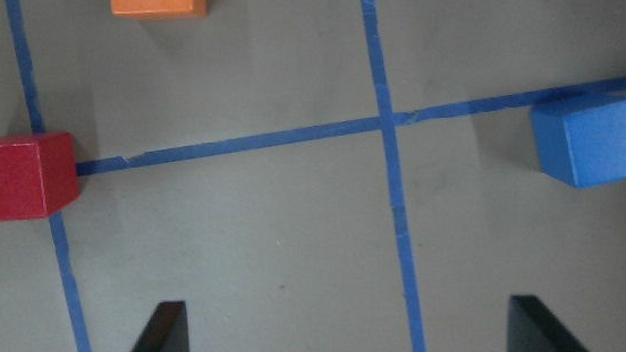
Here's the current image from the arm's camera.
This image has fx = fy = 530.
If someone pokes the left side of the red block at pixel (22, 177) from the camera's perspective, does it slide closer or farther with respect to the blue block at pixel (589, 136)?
Closer.
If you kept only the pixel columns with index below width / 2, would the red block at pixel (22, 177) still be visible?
Yes.
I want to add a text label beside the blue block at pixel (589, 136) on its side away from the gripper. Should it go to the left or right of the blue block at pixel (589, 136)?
Right.
